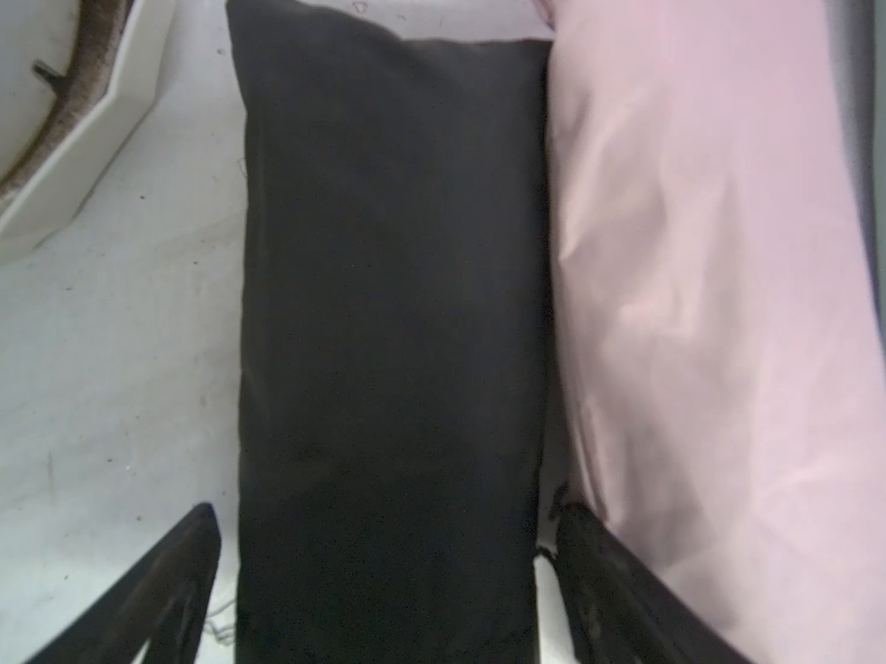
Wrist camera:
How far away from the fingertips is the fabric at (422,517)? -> 17 millimetres
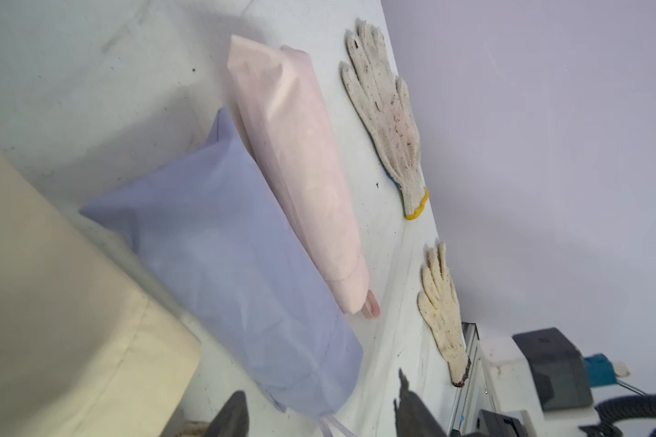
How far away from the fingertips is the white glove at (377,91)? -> 338 millimetres
